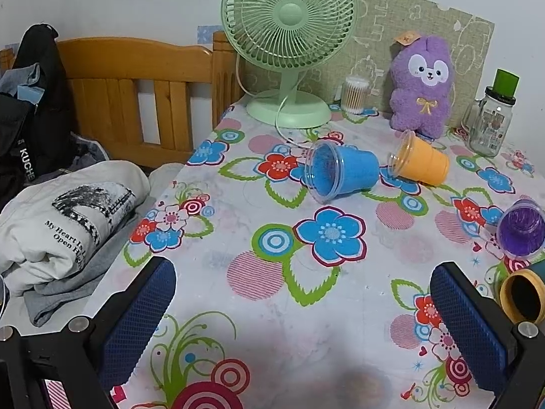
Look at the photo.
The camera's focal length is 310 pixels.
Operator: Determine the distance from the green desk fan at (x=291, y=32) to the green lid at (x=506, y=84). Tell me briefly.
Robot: That's roughly 43.8 cm.
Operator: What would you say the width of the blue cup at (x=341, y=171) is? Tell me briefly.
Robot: It's about 7.0 cm across.
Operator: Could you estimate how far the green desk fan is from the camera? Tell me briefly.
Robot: Maybe 43.9 cm.
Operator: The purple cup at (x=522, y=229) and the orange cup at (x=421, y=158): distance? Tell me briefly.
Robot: About 20.0 cm apart.
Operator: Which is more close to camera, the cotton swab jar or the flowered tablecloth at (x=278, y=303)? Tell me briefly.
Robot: the flowered tablecloth
